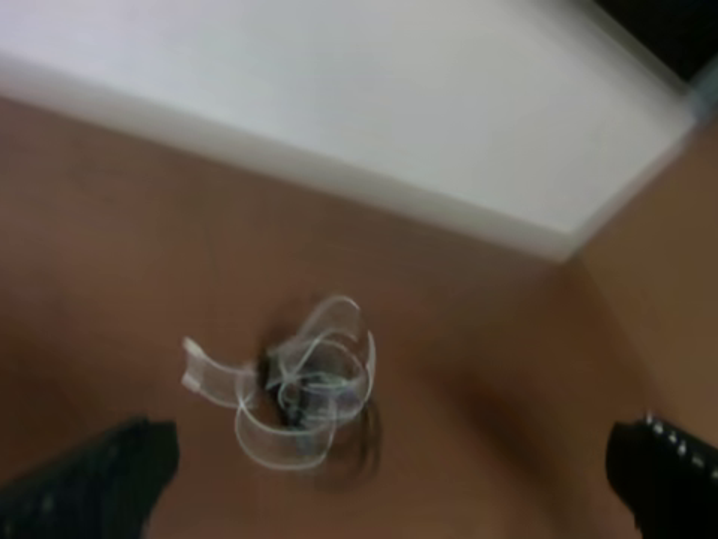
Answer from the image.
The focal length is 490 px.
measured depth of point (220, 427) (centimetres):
41.6
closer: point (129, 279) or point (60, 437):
point (60, 437)
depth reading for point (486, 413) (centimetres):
59.9
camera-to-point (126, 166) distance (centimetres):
52.3
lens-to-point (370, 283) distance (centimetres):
62.3
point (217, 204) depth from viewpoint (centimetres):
56.0
